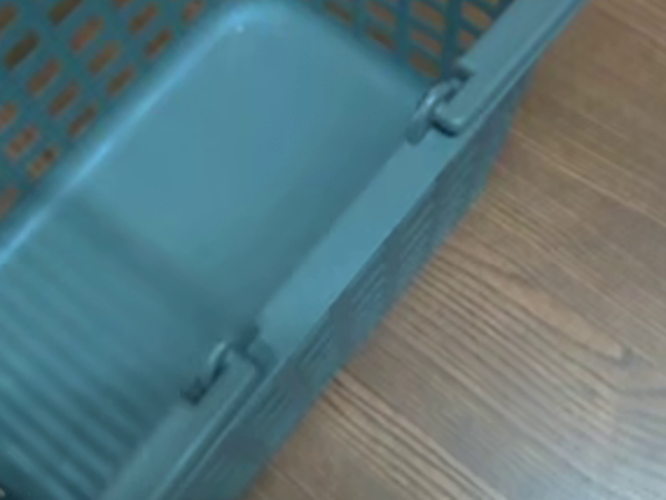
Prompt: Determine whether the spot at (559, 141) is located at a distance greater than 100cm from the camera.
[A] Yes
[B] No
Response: [B]

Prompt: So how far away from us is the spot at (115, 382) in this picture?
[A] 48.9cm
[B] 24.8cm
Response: [A]

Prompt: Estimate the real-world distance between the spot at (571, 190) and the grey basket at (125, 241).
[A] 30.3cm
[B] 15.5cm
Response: [A]

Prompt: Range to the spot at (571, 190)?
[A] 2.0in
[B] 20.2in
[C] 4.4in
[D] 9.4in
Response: [B]

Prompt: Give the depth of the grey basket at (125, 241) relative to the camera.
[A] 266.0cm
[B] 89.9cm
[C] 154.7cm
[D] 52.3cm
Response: [D]

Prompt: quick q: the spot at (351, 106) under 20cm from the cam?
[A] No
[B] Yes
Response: [A]

